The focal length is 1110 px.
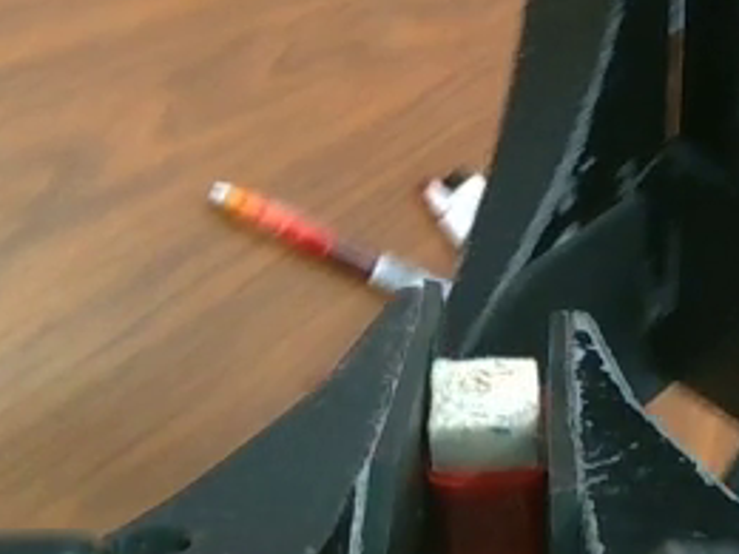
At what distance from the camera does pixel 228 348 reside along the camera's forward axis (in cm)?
36.4

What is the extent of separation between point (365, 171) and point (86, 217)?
106mm

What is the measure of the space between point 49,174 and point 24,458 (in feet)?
0.28

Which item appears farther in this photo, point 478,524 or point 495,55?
point 495,55

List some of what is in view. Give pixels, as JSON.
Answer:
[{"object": "red band", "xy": [487, 529]}]

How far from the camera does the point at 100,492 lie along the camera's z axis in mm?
329

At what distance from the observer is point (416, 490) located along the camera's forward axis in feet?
0.35

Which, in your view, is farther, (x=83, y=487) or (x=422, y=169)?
(x=422, y=169)

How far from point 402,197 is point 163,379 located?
0.12 metres

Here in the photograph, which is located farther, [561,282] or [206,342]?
[206,342]

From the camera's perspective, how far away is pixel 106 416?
337mm

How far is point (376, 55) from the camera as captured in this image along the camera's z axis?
1.454ft

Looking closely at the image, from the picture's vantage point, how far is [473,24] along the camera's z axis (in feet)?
1.57

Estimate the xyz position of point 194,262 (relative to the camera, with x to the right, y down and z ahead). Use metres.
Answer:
(-0.054, -0.005, 0.369)

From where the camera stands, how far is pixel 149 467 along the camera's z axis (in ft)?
1.11

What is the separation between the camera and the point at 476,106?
462 millimetres

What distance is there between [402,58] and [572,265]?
11.71 inches

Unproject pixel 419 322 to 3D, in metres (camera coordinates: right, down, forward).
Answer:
(0.006, 0.005, 0.136)
